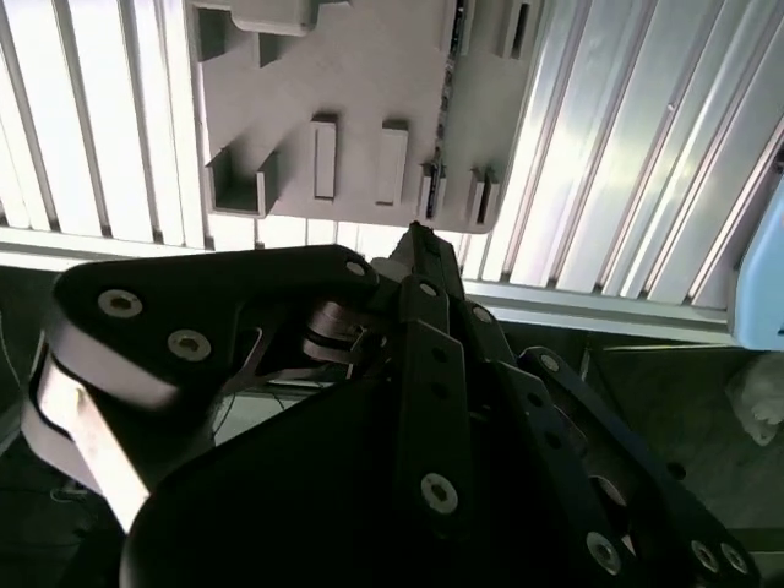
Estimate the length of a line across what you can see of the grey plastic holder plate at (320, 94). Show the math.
Real size: about 21.2 cm
Edges: (201, 116), (518, 116)
Size in the image = 518 - 201 = 317 px
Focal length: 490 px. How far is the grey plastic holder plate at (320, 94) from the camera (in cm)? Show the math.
Depth = focal length * real size / size in the image = 490 * 21.2 / 317 = 32.8 cm
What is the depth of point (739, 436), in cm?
142.7
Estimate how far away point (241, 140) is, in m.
0.332
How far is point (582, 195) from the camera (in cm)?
35.6
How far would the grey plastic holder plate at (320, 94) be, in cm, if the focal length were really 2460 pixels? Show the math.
Depth = focal length * real size / size in the image = 2460 * 21.2 / 317 = 164.5 cm
